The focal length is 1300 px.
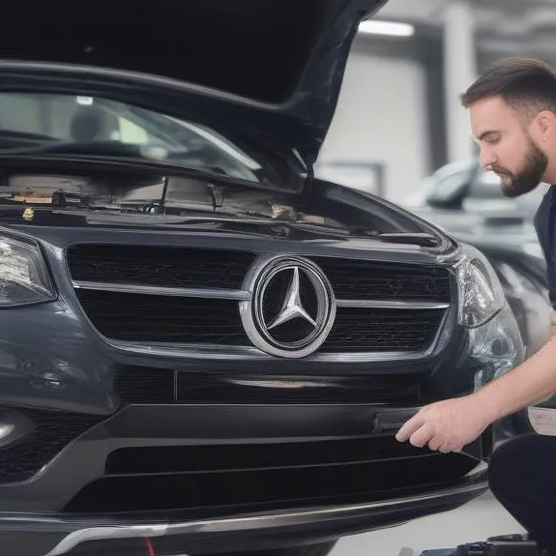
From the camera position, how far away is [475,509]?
3981 mm

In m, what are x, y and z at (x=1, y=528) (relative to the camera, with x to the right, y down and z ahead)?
(-0.41, 0.37, 1.94)

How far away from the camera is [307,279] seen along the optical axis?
85.7 inches

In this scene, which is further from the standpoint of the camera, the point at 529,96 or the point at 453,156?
the point at 453,156

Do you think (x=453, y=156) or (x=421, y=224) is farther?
(x=453, y=156)

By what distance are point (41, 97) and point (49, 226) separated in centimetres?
94

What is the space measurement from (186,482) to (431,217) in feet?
8.92

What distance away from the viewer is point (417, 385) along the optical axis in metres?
2.28

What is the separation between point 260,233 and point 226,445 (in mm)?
381

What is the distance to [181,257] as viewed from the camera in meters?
2.08

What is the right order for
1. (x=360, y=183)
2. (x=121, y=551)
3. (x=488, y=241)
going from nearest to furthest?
(x=121, y=551) → (x=488, y=241) → (x=360, y=183)

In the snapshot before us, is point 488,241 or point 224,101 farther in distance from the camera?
point 488,241

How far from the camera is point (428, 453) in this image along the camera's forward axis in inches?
93.0

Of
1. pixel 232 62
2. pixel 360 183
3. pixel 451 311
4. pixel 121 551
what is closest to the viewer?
pixel 121 551

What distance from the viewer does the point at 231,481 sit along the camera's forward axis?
214 cm

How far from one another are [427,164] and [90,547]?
4.35 metres

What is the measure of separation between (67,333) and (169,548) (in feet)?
1.21

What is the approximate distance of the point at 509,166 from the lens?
6.80 feet

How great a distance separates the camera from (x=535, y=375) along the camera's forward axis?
1858 millimetres

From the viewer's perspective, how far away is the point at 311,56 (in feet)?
9.52

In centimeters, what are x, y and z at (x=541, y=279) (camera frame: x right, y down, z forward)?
(81, 1, 396)

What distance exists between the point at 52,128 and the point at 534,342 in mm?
1600

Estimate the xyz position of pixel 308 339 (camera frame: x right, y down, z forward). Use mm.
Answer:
(51, 102, 2142)
